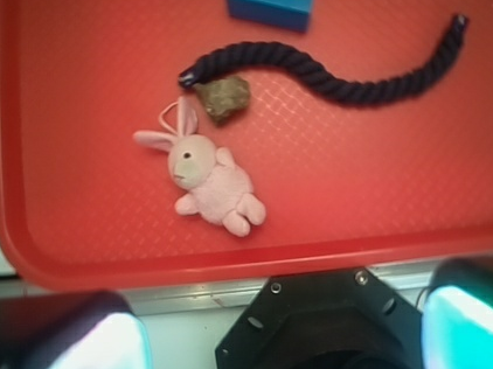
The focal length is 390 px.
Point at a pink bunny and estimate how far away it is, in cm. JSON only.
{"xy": [203, 168], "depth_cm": 24.9}
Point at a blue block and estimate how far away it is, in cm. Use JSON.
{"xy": [255, 1], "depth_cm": 26.0}
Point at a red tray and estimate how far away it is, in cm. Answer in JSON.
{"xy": [110, 1], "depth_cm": 28.7}
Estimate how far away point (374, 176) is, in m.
0.28
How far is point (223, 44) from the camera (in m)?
0.29
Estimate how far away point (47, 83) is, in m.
0.28
